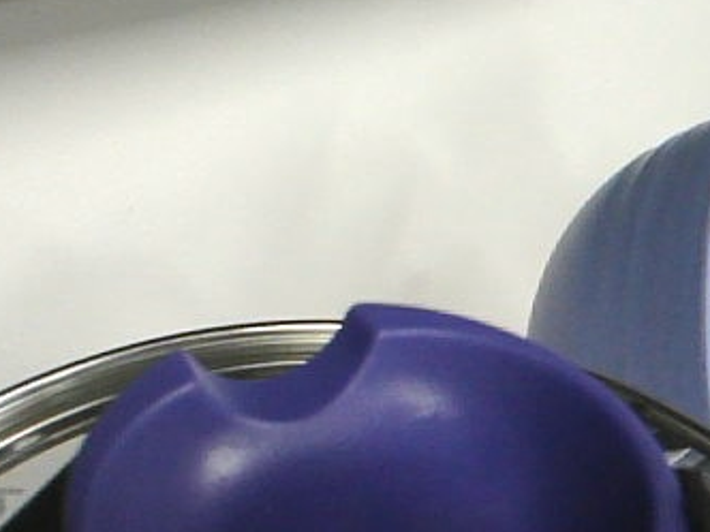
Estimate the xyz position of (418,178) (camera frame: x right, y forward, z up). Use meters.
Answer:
(0.031, 0.514, 0.043)

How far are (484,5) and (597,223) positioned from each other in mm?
272

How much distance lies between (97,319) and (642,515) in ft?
1.08

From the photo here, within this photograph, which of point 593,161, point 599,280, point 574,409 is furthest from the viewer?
point 593,161

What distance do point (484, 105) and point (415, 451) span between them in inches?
17.10

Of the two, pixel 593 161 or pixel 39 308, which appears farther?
pixel 593 161

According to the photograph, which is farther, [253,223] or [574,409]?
[253,223]

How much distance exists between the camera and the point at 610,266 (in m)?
0.24

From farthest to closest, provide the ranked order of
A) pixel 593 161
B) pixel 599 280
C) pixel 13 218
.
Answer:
pixel 593 161 > pixel 13 218 > pixel 599 280

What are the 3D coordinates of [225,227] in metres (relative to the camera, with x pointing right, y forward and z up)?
(-0.053, 0.436, 0.016)

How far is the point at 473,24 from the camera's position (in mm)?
500

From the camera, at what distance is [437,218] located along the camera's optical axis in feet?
1.76

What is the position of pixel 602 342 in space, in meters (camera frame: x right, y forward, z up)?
(0.053, 0.226, -0.017)

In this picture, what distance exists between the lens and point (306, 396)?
115 millimetres

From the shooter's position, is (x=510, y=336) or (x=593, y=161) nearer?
(x=510, y=336)

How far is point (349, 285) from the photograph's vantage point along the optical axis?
506 mm

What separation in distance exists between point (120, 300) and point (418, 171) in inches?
6.61

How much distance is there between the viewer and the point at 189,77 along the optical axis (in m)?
0.40

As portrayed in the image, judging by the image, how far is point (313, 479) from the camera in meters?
0.11

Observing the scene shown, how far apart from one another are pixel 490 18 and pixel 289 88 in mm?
128

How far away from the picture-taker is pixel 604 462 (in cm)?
10.8

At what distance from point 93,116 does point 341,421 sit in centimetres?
28.4

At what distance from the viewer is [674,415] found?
0.601 feet
